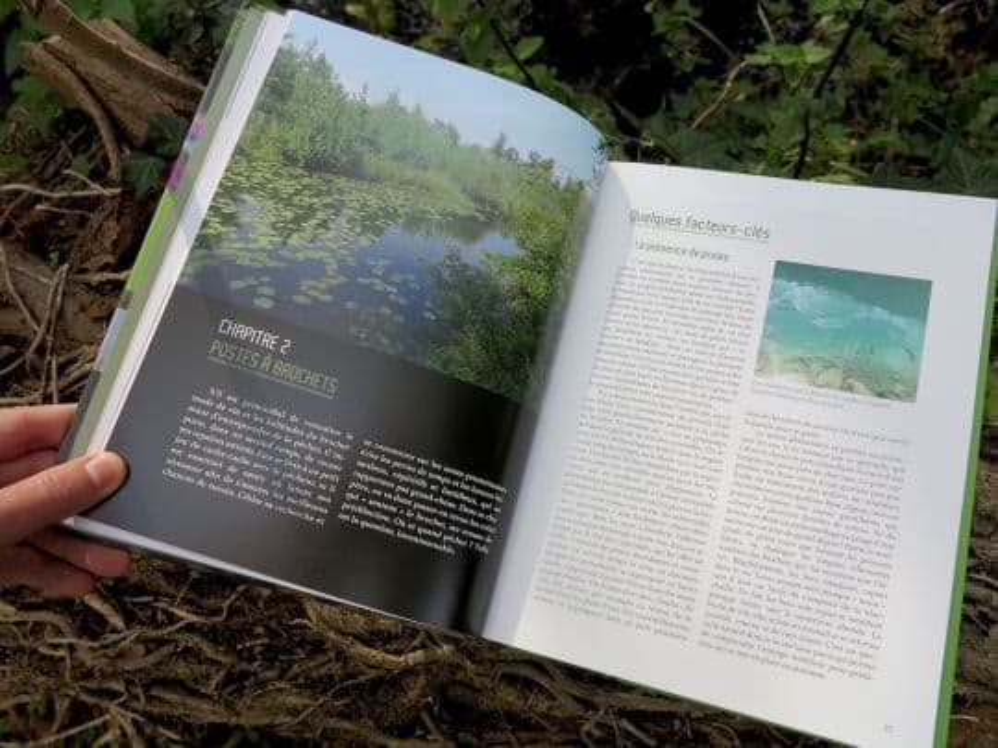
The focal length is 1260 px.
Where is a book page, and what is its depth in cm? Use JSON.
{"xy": [353, 329], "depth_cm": 53.7}
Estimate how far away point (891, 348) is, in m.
0.546
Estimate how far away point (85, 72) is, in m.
0.660
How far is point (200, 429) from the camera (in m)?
0.523
